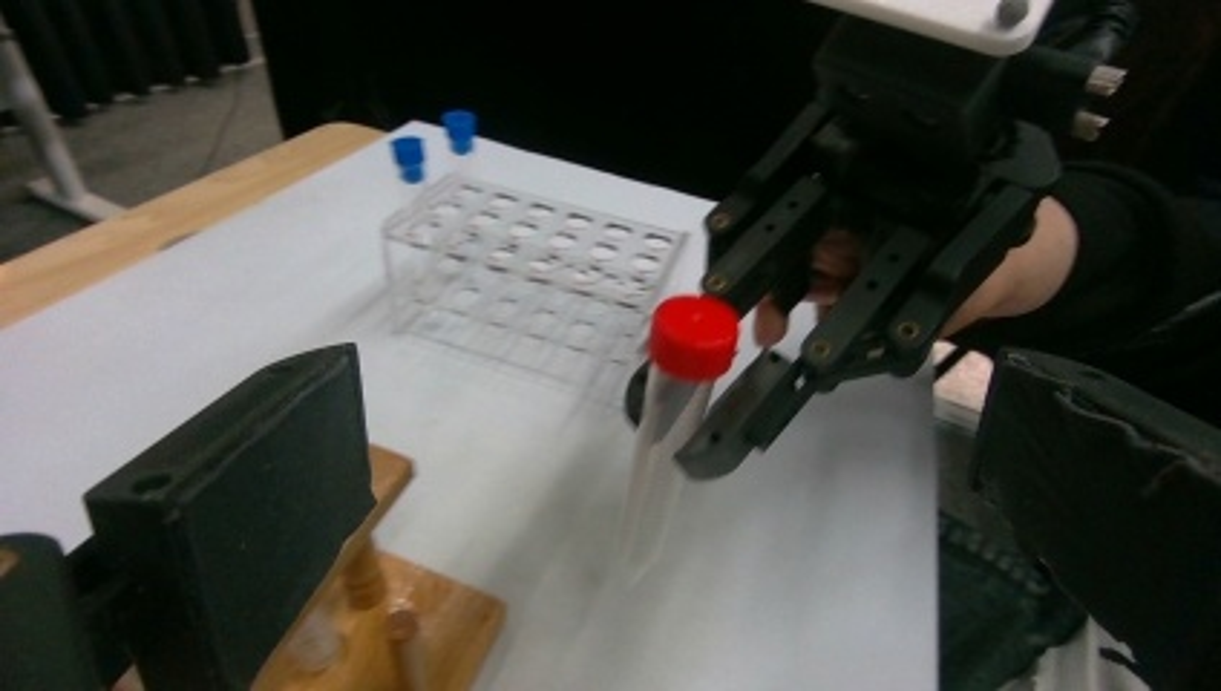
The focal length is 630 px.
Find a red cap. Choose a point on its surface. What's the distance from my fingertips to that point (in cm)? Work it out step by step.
Where the fingertips would meet: pixel (663, 387), depth ≈ 11.4 cm
Red cap: pixel (692, 338), depth ≈ 14.2 cm
Ahead = object depth − fingertip depth = 14.2 − 11.4 = 2.8 cm
Right of the fingertips ≈ 0.9 cm
Down from the fingertips ≈ -0.9 cm
Distance = √(ahead² + right² + down²) = √(2.8² + 0.9² + (-0.9)²) = 3.1 cm
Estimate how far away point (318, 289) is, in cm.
40.2
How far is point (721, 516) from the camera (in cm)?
30.2
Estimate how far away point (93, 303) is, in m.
0.37
